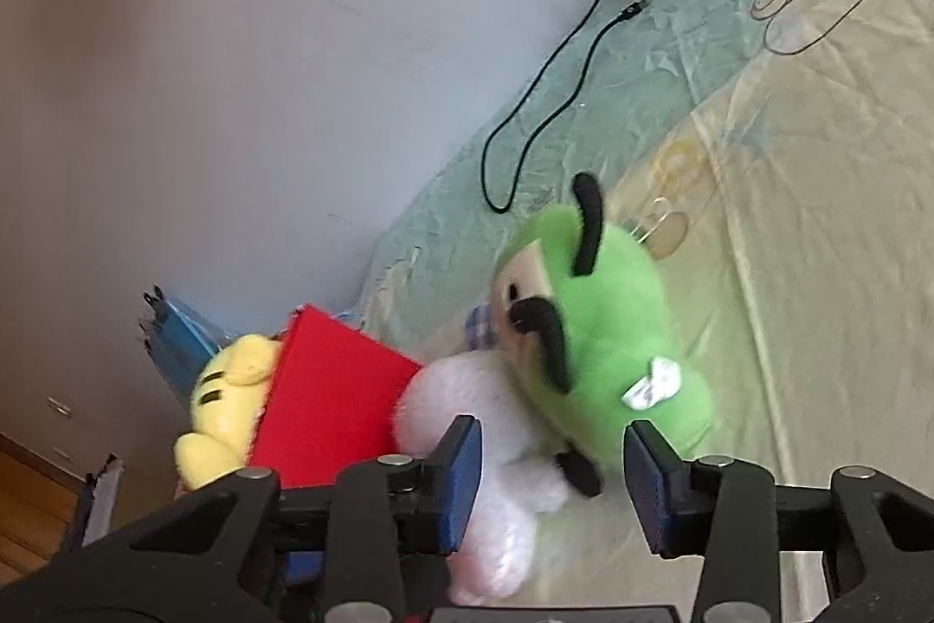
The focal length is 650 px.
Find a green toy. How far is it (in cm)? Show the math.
Location: (581, 310)
Opposite edges: (513, 366), (665, 301)
Size in pixels = √((665 - 513)² + (366 - 301)²) = 165 px
True size ≈ 6.6 cm
Distance from the camera = focal length × true size / size in pixels = 650 × 6.6 / 165 = 26.0 cm
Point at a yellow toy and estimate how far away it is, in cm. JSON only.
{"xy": [229, 392], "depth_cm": 30.1}
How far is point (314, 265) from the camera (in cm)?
93.7
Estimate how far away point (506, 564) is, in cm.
25.6
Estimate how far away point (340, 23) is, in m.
0.657
